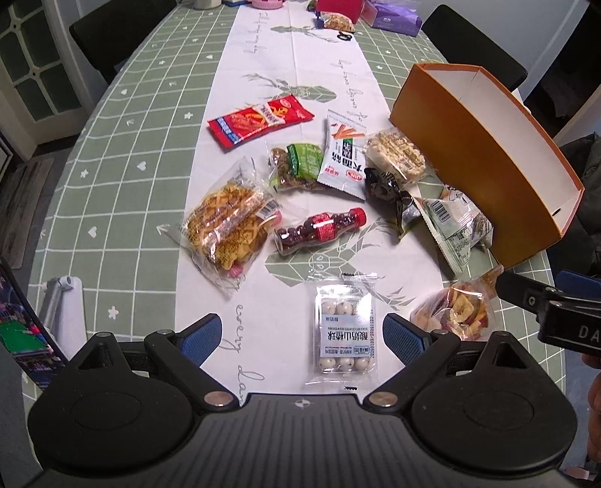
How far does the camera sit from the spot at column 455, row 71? 0.344 metres
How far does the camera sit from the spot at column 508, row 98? 0.343 metres
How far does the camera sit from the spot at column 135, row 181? 0.303 metres
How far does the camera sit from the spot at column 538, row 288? 0.116 metres
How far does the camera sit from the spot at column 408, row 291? 0.293 metres
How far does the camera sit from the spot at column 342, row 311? 0.262 metres
